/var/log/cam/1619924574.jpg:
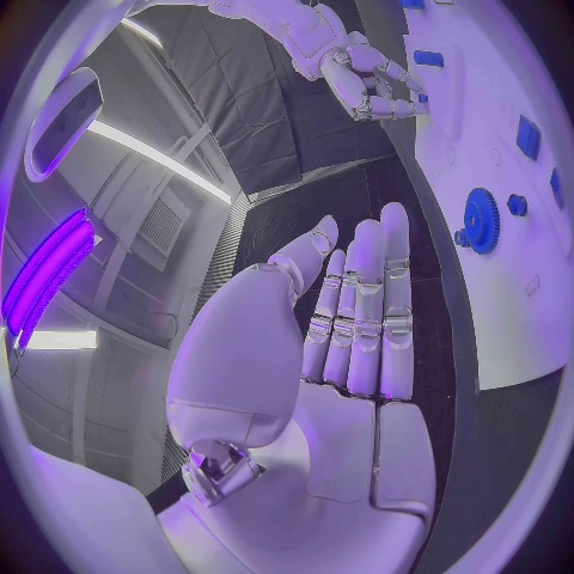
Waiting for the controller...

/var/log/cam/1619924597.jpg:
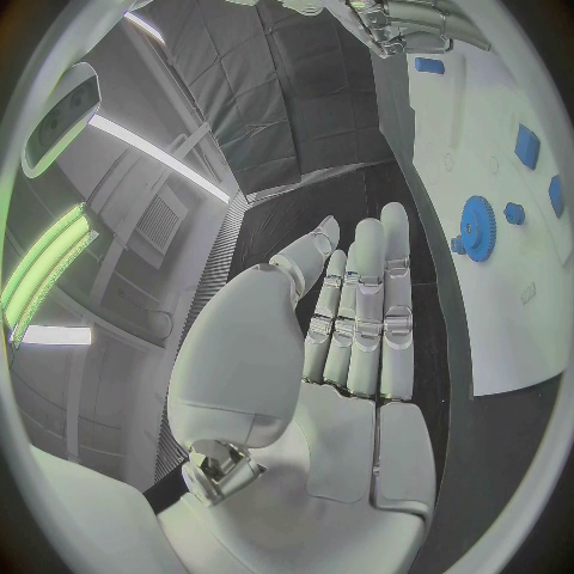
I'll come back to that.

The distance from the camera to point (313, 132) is 0.918 meters.
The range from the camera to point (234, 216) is 1.508 meters.
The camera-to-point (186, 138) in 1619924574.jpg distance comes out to 1.500 meters.
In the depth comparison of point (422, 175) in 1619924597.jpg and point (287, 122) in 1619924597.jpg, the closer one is point (422, 175) in 1619924597.jpg.
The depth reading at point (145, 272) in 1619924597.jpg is 1.211 meters.
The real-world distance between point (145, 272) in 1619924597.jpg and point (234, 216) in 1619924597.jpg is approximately 1.002 meters.
